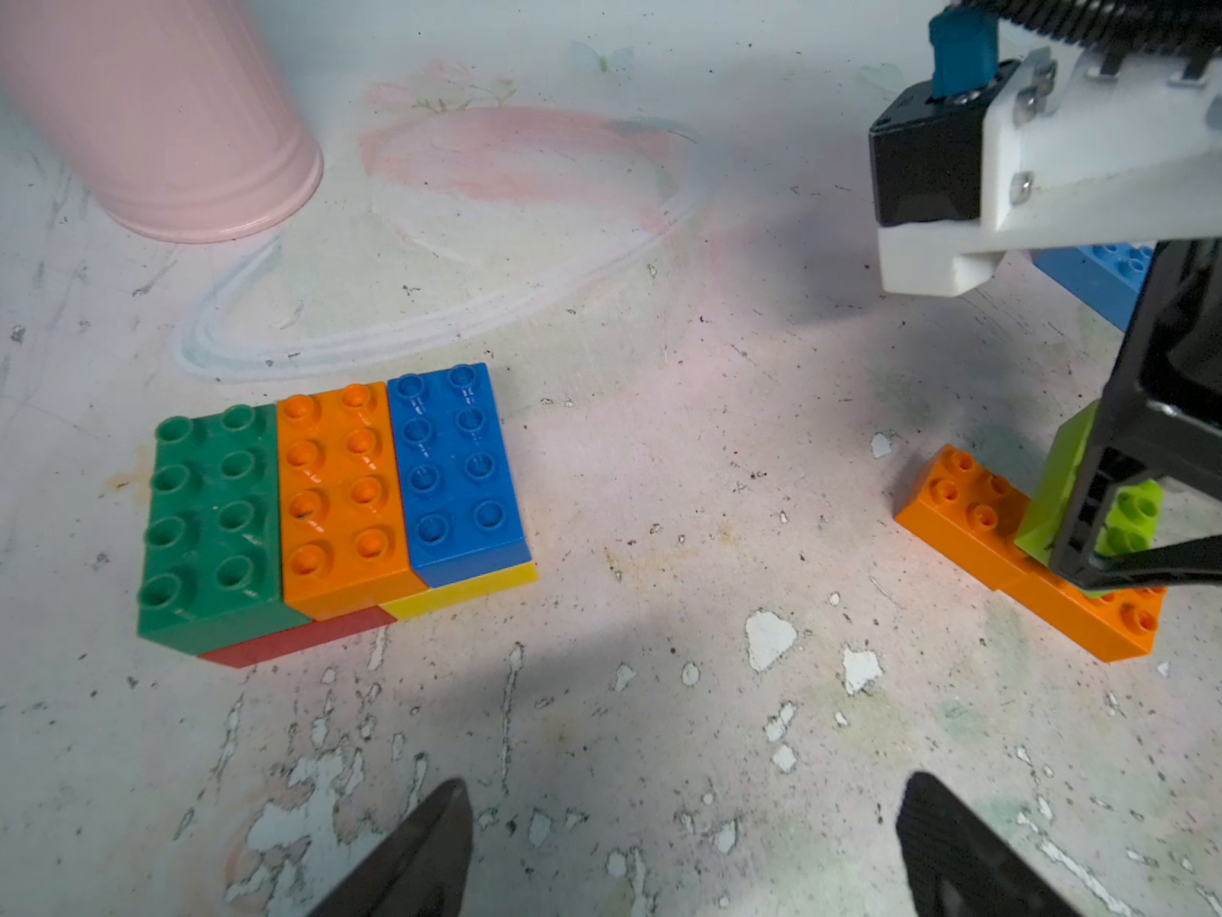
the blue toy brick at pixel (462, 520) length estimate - 7 centimeters
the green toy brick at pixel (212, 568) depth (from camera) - 14 centimeters
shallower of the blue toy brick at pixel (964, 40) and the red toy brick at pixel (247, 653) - The blue toy brick
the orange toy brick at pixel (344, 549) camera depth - 15 centimeters
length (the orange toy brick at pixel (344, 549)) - 7 centimeters
